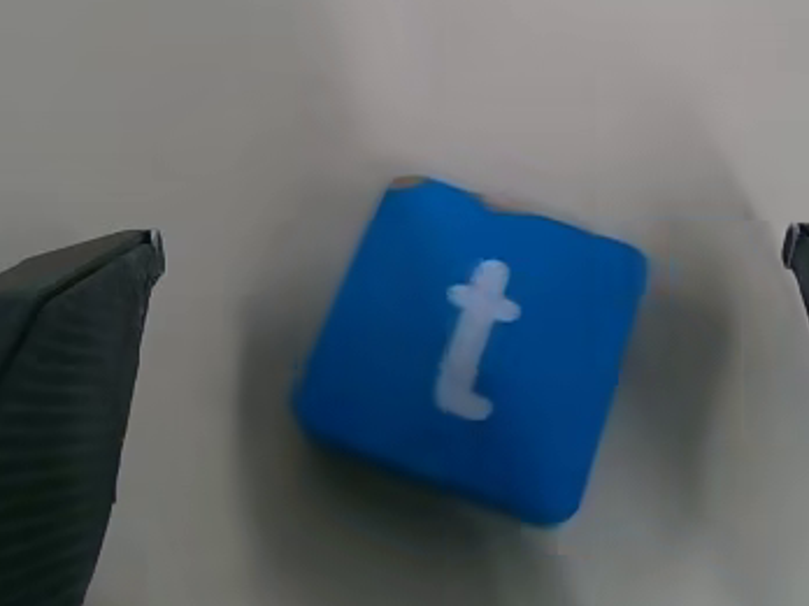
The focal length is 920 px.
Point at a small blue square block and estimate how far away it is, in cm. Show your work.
Pixel: (463, 363)
Edge pixels: (335, 302), (612, 394)
Size in the image = sqrt((612 - 335)^2 + (394 - 302)^2) = 292 px
True size: about 3.1 cm
Depth = focal length * true size / size in the image = 920 * 3.1 / 292 = 9.8 cm
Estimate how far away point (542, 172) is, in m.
0.114
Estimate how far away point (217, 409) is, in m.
0.100
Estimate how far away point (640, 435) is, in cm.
10.0
